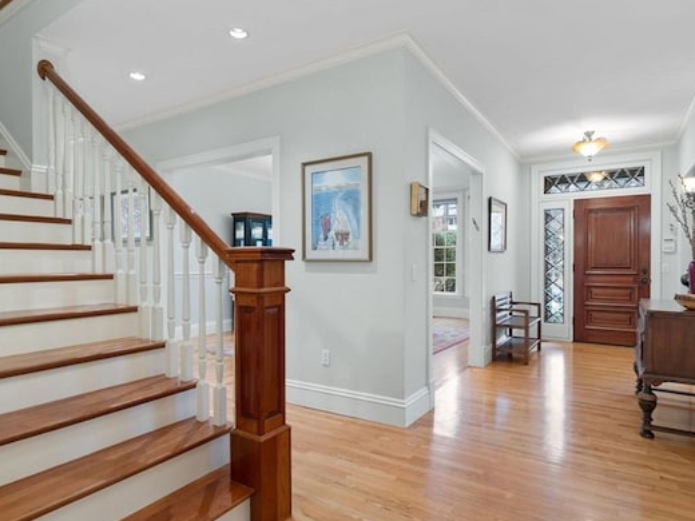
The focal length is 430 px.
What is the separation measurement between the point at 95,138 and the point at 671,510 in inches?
140

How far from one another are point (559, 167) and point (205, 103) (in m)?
4.73

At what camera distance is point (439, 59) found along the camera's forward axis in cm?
321

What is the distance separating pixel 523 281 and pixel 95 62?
5.67 m

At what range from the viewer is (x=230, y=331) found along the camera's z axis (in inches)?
252

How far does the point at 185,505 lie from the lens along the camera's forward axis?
1.66 m

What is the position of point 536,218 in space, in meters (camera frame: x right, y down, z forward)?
(2.69, -0.60, 6.20)

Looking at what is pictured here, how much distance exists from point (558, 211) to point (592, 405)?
11.1ft

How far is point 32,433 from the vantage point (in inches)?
57.5

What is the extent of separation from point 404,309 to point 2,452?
2182 millimetres

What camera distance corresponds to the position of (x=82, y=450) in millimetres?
1625

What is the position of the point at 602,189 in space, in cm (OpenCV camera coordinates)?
(341, -96, 586)

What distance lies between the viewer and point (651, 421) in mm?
3022

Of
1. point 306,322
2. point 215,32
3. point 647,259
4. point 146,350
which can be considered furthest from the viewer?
point 647,259

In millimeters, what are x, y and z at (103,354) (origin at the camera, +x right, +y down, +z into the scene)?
(-1075, 415, 1880)

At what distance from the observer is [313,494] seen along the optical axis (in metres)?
2.12

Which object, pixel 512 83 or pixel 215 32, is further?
pixel 512 83

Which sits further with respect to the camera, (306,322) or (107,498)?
(306,322)

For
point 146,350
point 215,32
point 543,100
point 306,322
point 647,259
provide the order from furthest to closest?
point 647,259 → point 543,100 → point 306,322 → point 215,32 → point 146,350

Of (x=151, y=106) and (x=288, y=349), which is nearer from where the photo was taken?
(x=288, y=349)

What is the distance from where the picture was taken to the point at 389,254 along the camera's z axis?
2976 mm

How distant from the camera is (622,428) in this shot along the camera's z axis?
300 centimetres

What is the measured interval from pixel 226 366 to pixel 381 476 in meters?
2.43
